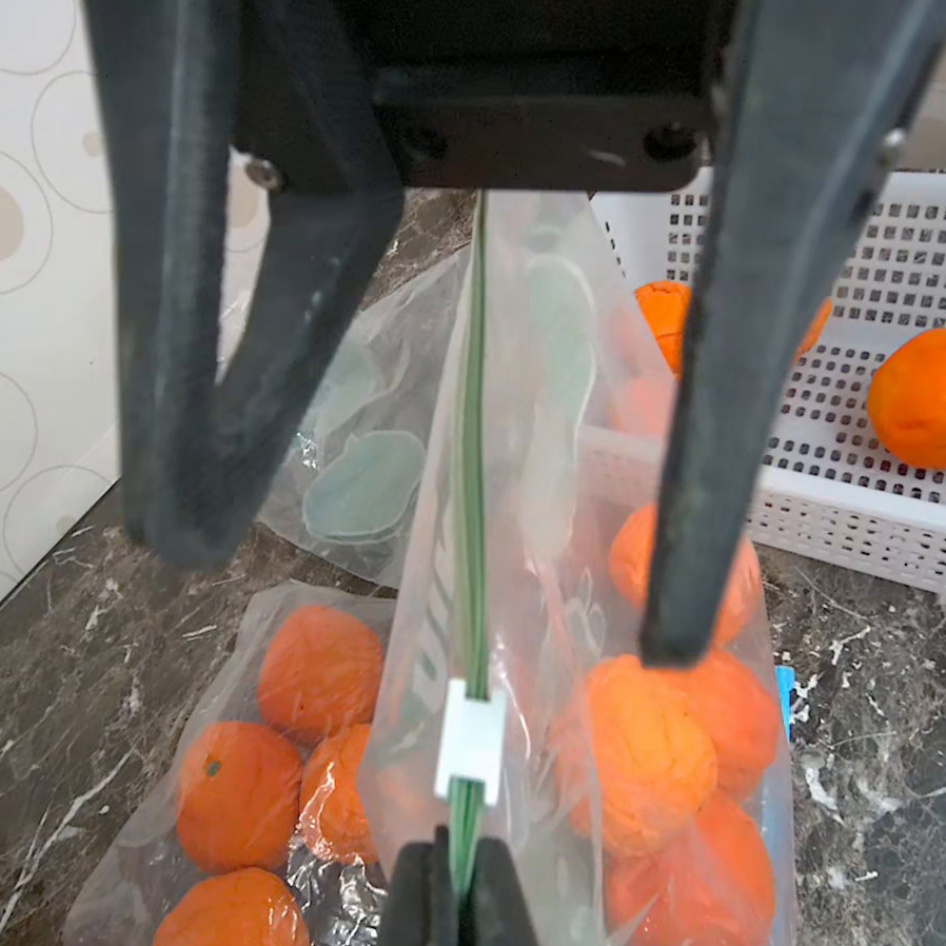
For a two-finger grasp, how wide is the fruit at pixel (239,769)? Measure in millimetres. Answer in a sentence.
The physical width of the fruit at pixel (239,769) comes out to 60 millimetres.
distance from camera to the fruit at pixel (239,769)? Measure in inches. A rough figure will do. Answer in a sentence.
From where the picture was taken, the fruit at pixel (239,769) is about 14 inches away.
